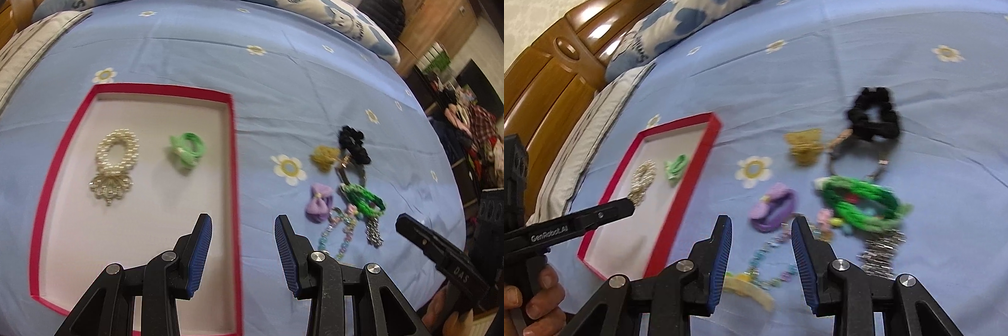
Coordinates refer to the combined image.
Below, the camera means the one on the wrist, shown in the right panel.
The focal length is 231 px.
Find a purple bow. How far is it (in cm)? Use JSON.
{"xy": [773, 211], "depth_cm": 22.2}
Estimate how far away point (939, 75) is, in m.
0.22
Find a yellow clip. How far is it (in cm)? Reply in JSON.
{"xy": [749, 288], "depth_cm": 17.7}
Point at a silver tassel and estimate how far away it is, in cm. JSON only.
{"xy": [880, 252], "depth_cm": 15.4}
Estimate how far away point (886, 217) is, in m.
0.15
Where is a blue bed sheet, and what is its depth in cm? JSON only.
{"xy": [921, 86], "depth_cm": 22.5}
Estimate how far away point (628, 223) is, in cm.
31.9
